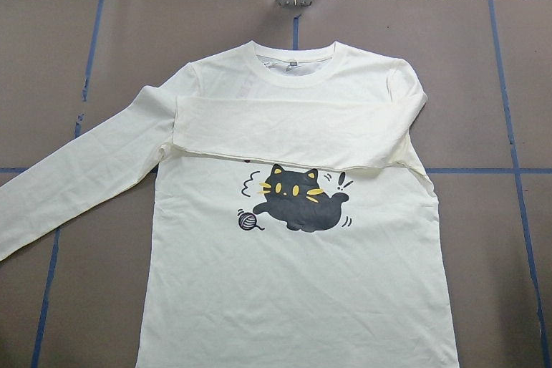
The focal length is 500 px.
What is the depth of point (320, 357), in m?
0.784
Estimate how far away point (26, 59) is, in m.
0.977
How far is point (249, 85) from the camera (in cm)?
95.6
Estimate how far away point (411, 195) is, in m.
0.881
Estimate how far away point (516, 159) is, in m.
0.909
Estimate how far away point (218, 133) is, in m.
0.921
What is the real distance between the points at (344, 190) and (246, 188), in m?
0.172
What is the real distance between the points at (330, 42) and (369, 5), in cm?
12.8
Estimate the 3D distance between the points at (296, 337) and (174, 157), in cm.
38.7
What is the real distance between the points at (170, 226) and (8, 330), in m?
0.298
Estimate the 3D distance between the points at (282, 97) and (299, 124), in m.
0.066
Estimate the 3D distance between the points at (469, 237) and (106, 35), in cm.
79.4
